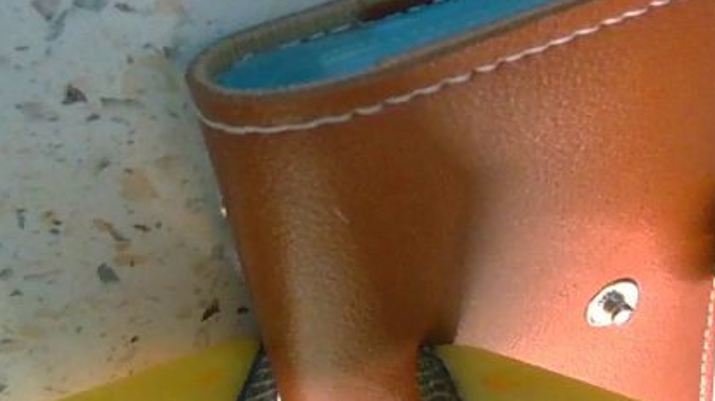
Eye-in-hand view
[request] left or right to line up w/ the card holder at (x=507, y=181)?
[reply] Right.
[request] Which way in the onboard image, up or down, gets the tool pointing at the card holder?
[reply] Up.
